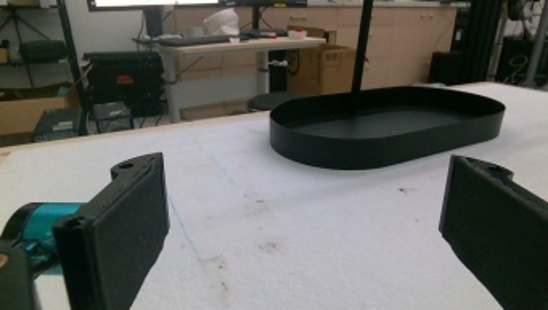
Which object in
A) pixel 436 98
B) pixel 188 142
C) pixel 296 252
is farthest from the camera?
pixel 436 98

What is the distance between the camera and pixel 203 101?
212.0 centimetres

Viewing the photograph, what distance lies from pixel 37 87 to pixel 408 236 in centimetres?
294.3

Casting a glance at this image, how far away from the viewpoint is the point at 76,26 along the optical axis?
2.644 metres

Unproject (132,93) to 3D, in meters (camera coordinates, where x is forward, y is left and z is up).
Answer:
(2.378, 0.971, 0.419)

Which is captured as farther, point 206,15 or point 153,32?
point 206,15

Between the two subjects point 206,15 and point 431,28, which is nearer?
point 206,15

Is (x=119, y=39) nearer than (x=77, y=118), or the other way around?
(x=77, y=118)

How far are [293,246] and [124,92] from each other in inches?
95.33

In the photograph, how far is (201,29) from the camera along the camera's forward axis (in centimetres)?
189.4

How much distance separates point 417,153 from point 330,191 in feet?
0.392

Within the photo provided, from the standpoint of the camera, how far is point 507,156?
38.9 centimetres

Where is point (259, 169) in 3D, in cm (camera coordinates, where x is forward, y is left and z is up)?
(34.9, 1.5, -1.4)

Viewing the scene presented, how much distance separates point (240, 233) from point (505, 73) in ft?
11.065

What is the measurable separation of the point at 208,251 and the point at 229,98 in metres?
2.041

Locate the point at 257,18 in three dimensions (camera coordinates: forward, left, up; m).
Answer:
(2.069, 0.096, 0.810)

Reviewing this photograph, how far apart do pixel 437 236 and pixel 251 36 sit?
74.38 inches

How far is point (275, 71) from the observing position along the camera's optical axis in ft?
8.443

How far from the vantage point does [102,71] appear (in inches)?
89.81

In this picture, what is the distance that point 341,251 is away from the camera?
22.4 cm

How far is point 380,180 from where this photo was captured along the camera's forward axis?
12.78 inches

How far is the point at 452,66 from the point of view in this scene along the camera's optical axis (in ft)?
9.856

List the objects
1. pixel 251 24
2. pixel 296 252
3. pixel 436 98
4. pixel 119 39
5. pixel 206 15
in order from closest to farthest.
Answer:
1. pixel 296 252
2. pixel 436 98
3. pixel 206 15
4. pixel 251 24
5. pixel 119 39
